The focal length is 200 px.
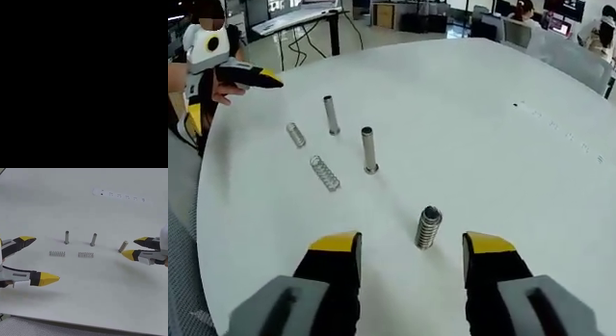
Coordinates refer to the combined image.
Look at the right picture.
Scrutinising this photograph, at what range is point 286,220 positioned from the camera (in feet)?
0.637

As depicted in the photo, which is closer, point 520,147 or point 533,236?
point 533,236

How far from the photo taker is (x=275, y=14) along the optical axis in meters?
3.263

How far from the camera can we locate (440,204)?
8.43 inches

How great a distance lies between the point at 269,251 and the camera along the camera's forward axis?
0.549ft

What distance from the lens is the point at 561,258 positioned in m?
0.150

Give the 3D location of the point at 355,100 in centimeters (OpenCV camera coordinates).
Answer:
(-7.2, -13.0, 37.8)

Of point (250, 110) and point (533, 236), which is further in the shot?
point (250, 110)

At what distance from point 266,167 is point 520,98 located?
56.5 centimetres

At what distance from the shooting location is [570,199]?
206 mm

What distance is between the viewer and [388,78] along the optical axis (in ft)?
1.519

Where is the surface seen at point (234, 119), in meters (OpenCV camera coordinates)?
(-0.346, -0.095, 0.340)

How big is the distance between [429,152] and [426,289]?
0.176 m

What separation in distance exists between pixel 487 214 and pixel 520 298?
0.164 meters

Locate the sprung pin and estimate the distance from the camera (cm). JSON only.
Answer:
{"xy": [426, 227], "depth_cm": 15.4}

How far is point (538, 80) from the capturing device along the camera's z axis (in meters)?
0.563

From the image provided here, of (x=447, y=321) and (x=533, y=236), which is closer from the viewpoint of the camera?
(x=447, y=321)

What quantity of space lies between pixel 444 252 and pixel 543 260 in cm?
11.2
